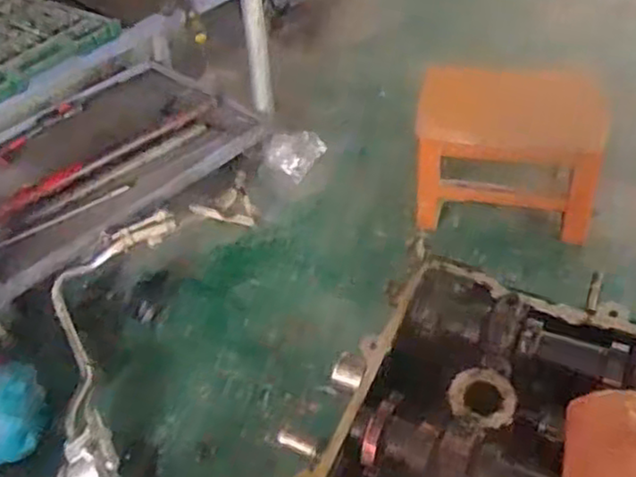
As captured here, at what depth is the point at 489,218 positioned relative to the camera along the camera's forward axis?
1.309 meters

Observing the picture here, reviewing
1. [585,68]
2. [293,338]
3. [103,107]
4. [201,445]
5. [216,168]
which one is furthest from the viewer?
[585,68]

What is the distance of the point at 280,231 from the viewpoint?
1.310 m

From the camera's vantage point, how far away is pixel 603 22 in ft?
6.450

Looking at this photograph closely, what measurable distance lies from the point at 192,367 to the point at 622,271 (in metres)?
0.736

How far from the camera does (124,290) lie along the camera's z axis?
1179 millimetres

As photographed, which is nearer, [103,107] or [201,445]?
[201,445]

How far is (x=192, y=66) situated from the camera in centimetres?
166.5

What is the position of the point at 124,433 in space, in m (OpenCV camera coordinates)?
(-0.275, 0.268, 0.983)

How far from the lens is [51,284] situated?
3.682 ft

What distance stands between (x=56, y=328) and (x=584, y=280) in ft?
2.817

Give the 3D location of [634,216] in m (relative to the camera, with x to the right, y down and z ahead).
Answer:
(0.578, -0.048, 1.303)

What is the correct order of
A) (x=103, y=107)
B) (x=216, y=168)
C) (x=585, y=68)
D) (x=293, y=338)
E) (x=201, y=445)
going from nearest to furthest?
(x=201, y=445) → (x=293, y=338) → (x=216, y=168) → (x=103, y=107) → (x=585, y=68)

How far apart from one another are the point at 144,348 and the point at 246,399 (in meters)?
0.193

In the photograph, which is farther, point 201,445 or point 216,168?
point 216,168

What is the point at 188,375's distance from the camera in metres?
1.094

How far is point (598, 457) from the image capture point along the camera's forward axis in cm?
28.8

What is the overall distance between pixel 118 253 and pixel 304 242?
339 mm

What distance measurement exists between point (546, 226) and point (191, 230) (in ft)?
2.127

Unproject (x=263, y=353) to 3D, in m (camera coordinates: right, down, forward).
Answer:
(-0.094, 0.181, 1.140)

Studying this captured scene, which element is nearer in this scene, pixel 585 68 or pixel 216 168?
pixel 216 168

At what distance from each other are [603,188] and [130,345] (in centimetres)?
92.3

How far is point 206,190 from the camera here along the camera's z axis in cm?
130.6
